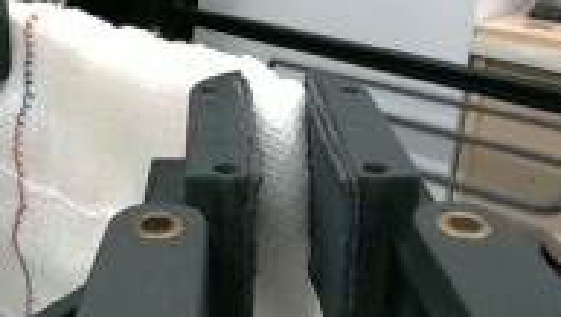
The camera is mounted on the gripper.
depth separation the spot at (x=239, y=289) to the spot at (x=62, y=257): 98 mm
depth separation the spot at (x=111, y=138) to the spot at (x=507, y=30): 1235 mm
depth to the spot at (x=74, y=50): 153 mm
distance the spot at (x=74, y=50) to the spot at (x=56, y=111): 17 mm
